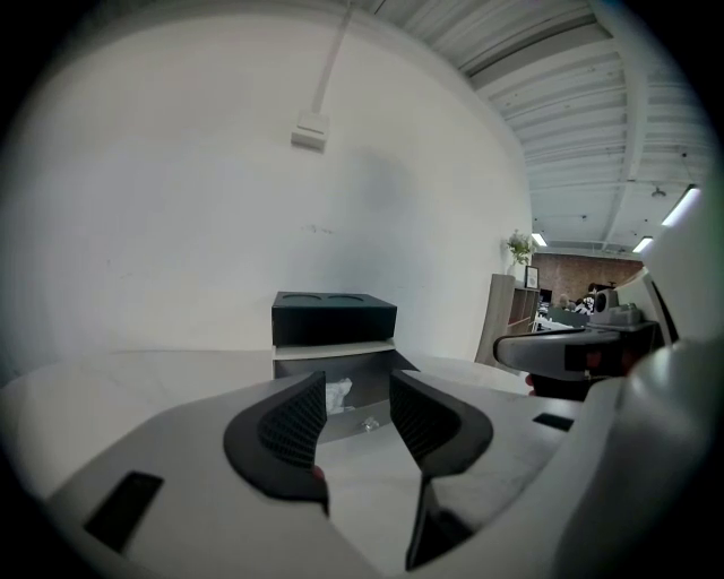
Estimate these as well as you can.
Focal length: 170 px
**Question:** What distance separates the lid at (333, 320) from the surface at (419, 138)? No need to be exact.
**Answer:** 70 cm

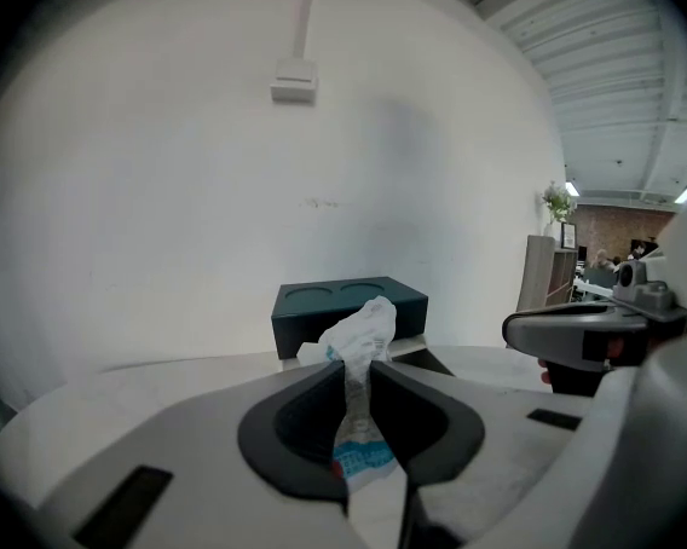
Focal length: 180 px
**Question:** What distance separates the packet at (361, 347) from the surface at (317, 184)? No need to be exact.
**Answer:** 33 cm

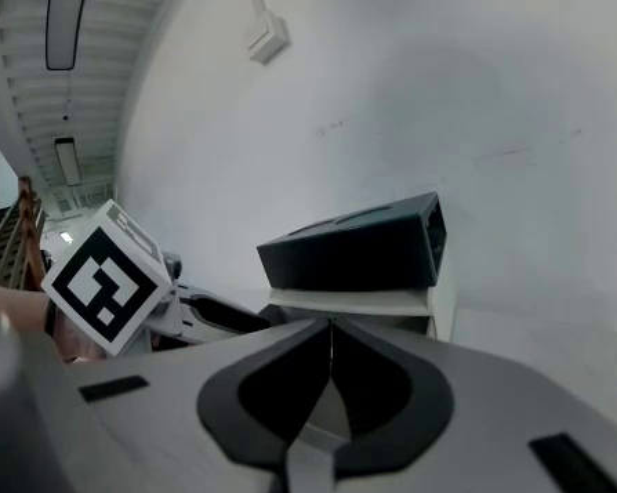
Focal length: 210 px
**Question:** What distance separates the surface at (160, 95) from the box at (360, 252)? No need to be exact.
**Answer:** 119 cm

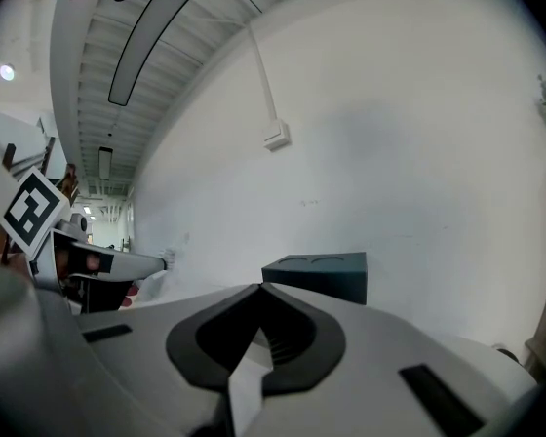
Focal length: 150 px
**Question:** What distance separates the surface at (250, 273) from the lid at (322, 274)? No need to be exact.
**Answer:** 37 cm

